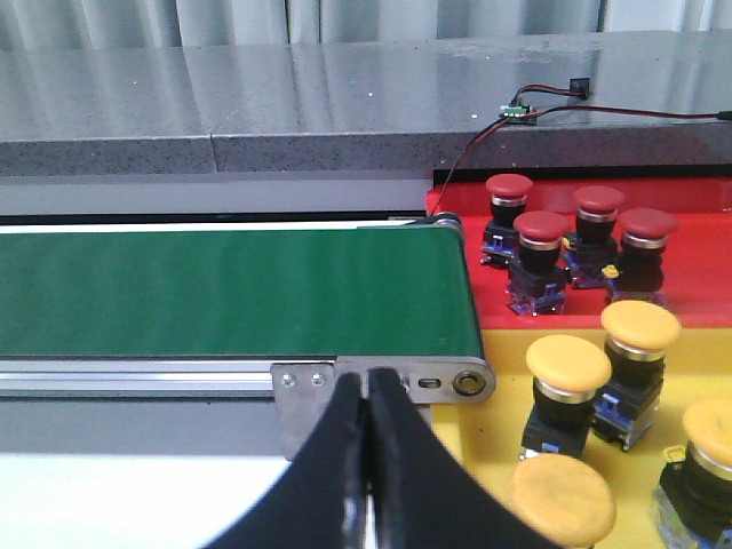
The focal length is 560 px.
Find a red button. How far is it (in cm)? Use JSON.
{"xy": [538, 225], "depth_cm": 39.2}
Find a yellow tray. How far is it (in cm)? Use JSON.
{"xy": [482, 434], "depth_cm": 33.1}
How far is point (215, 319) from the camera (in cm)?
32.5
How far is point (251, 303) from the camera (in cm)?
33.8
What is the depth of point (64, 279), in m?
0.374
